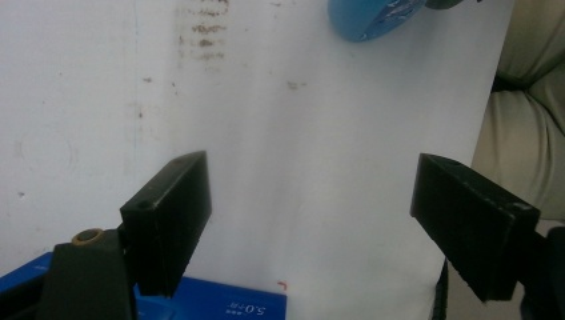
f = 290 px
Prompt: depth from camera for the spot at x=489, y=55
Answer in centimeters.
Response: Roughly 23.2 centimetres.

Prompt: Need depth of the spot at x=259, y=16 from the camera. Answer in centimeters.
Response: Close to 23.5 centimetres.

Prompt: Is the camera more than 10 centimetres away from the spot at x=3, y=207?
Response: yes

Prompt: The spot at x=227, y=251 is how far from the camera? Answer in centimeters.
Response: 27.6 centimetres, roughly.

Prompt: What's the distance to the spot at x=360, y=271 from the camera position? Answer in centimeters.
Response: Looks like 27.2 centimetres.

